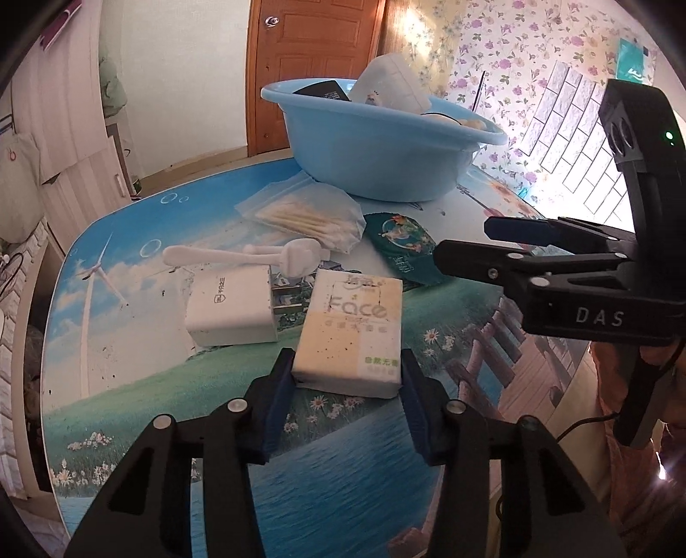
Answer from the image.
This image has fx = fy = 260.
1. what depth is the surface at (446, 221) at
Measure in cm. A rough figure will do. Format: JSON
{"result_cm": 23}
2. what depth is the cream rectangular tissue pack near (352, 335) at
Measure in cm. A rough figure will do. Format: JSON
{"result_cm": 12}
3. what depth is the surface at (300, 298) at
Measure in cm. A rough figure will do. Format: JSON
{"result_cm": 16}
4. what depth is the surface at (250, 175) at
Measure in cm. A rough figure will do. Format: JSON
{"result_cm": 25}
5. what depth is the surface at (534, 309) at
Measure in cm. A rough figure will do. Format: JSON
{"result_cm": 8}
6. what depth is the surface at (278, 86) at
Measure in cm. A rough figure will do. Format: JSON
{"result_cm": 22}
